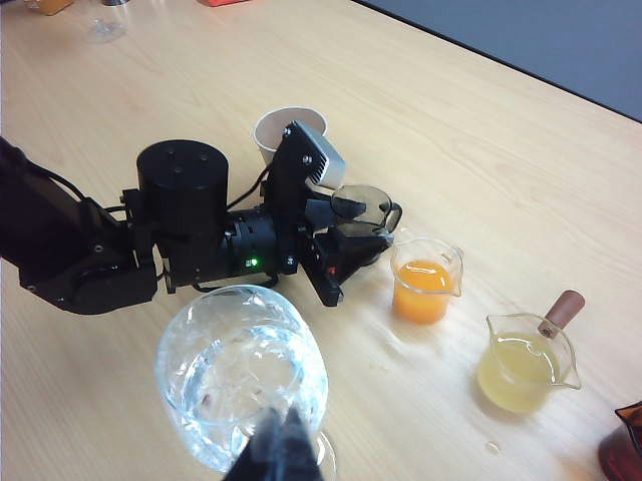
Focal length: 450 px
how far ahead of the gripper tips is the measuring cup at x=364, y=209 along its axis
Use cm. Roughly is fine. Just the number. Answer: 32
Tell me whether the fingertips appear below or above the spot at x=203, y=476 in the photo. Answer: Above
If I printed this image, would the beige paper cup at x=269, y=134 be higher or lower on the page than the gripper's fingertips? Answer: Higher
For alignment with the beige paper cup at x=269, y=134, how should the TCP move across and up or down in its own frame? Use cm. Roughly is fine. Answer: left by 6, down by 7
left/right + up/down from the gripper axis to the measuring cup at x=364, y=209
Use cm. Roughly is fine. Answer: right by 4, down by 12
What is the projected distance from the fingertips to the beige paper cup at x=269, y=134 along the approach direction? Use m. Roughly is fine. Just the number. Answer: 0.40
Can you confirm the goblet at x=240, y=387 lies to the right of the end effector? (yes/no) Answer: No
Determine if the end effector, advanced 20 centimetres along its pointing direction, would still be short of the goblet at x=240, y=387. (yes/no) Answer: No
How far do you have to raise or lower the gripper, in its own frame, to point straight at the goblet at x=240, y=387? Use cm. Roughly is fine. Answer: down by 9
